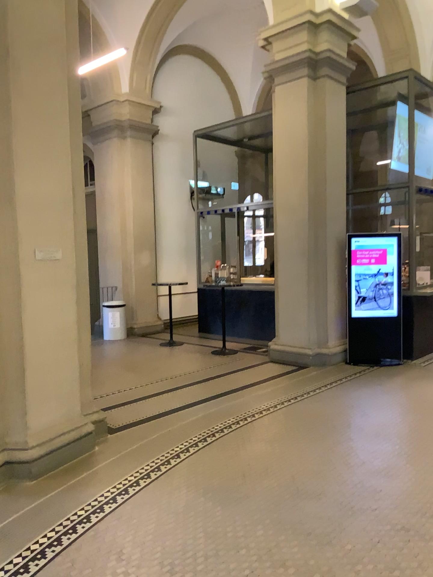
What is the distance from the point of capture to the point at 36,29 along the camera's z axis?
3467 millimetres

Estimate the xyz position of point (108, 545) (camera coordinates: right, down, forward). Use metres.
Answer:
(-0.57, 1.40, 2.55)

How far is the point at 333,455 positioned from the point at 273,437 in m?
0.57

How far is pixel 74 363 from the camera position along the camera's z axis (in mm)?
3777

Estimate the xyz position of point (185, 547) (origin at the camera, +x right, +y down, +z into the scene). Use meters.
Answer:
(-0.16, 1.39, 2.50)

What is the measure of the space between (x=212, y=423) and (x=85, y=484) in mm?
1423

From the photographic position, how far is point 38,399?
3.52 m

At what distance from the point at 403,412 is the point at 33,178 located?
3.84 meters

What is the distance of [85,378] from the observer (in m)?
3.94

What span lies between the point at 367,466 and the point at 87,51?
157 inches

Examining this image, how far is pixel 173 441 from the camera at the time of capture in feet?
13.0

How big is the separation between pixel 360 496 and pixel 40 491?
207 cm

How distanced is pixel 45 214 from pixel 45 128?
63cm

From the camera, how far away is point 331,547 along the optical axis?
2496 millimetres

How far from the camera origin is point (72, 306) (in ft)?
12.2

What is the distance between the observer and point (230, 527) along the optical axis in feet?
8.84

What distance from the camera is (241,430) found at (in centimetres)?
419

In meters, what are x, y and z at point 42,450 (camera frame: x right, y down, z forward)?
(-1.23, 1.20, 3.43)
